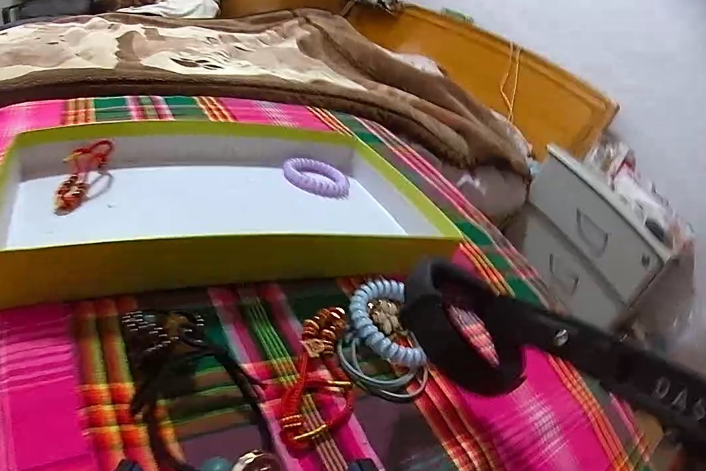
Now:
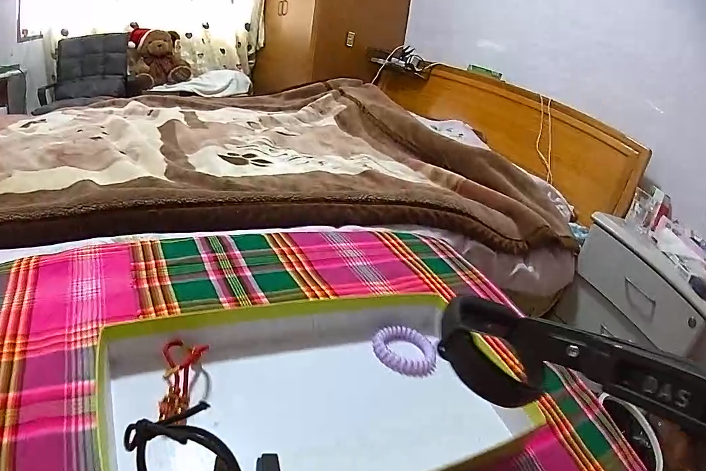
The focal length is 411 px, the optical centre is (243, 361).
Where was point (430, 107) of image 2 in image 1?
[399, 44]
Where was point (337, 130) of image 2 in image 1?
[297, 52]
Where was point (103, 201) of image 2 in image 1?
[48, 79]
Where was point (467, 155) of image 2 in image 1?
[426, 82]
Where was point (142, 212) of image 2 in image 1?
[84, 86]
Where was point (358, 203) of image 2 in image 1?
[298, 92]
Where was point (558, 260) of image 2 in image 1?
[507, 182]
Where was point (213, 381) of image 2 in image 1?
[116, 180]
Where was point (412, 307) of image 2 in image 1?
[327, 145]
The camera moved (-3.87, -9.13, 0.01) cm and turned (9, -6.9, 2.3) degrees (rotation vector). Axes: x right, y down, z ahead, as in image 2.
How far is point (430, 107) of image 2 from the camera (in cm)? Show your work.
Same point in image 1: (399, 44)
Lens distortion: too large to triangulate
Depth ≈ 145.9 cm
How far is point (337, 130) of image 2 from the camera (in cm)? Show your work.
Same point in image 1: (297, 52)
Lens distortion: too large to triangulate
Depth ≈ 130.9 cm
